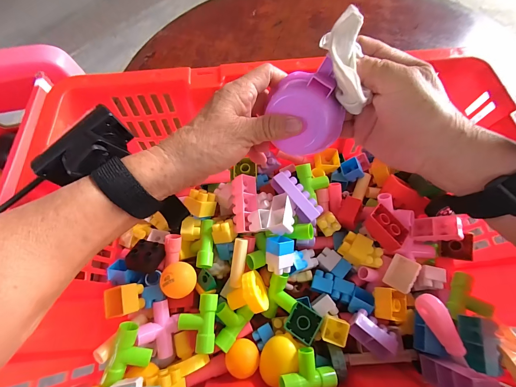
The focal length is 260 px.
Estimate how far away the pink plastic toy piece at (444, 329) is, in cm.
24.5
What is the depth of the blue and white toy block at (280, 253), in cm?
30.4
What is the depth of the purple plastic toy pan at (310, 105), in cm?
23.0
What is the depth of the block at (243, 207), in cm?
32.9
